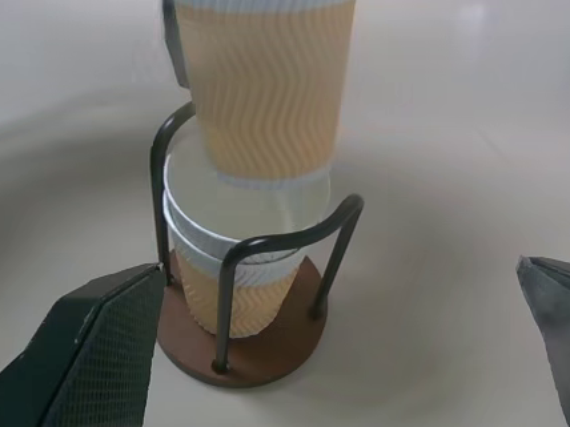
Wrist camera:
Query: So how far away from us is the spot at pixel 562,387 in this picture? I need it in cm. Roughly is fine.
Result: 8
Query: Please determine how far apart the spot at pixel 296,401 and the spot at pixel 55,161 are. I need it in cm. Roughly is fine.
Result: 23
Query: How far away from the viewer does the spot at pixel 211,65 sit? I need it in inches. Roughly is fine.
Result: 7
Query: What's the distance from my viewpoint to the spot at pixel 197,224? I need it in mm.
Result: 220
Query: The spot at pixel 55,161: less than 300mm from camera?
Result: No
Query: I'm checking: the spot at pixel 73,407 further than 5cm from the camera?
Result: Yes
